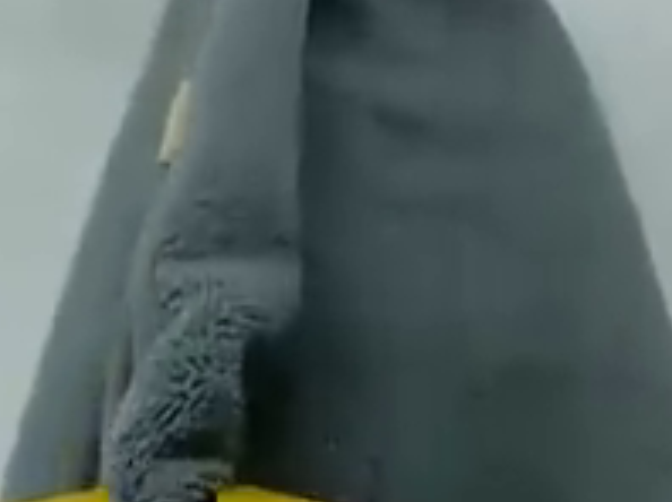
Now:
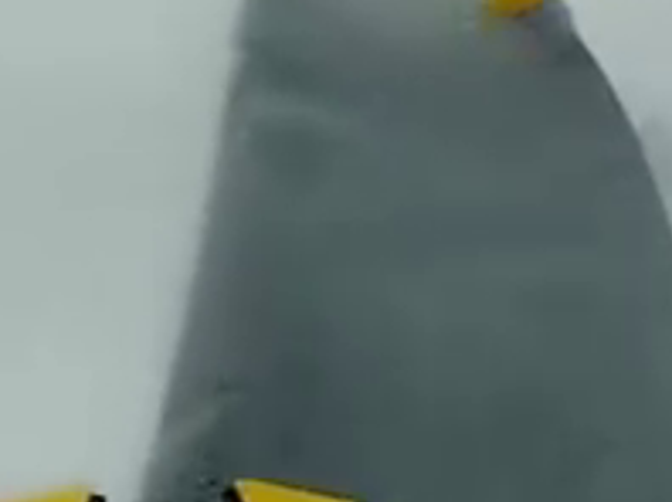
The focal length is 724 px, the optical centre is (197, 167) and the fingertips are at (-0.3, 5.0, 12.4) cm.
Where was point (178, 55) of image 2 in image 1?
[127, 0]
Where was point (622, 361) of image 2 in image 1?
[563, 295]
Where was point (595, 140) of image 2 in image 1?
[543, 80]
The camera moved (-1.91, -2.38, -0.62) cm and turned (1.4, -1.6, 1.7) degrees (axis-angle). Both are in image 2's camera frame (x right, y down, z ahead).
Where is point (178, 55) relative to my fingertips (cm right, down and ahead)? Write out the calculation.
In image 1: (127, 0)
Lens distortion: too large to triangulate
Depth by eye ≈ 31.4 cm
Right of the camera = (x − centre x) × depth / focal length = (178 − 197) × 31.4 / 724 = -0.8 cm
Down from the camera = (y − centre y) × depth / focal length = (55 − 167) × 31.4 / 724 = -4.9 cm
From the fingertips = (right, down, depth) − fingertips = (-0.8, -4.9, 31.4) − (-0.3, 5.0, 12.4) = (-0.5, -9.9, 19.0) cm
Is that point where the fingertips would close? no
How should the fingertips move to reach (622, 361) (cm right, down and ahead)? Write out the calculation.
In image 1: (563, 295)
Lens distortion: too large to triangulate
Depth by eye ≈ 21.0 cm
Right of the camera ≈ 14.6 cm
Down from the camera ≈ 6.6 cm
From the fingertips = (right, down, depth) − fingertips = (14.6, 6.6, 21.0) − (-0.3, 5.0, 12.4) = (14.9, 1.6, 8.6) cm
Is that point where the fingertips would close? no
